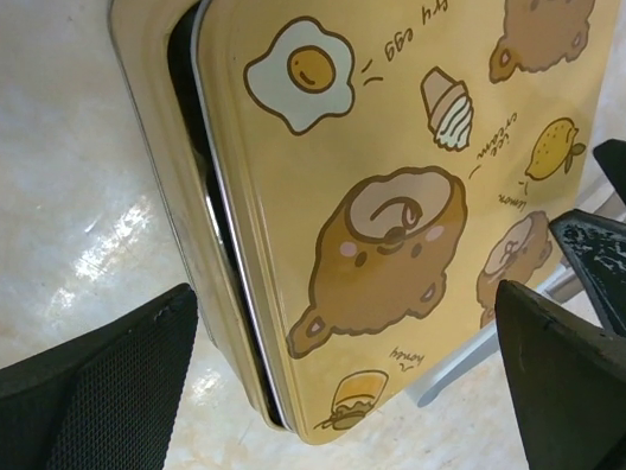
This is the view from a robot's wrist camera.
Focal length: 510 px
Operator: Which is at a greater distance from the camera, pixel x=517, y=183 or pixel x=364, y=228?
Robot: pixel x=517, y=183
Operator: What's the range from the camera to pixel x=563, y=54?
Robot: approximately 19.0 centimeters
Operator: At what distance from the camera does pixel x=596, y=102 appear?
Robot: approximately 22.5 centimeters
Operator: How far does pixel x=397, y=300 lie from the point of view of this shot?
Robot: approximately 20.0 centimeters
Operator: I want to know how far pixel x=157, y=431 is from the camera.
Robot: approximately 12.0 centimeters
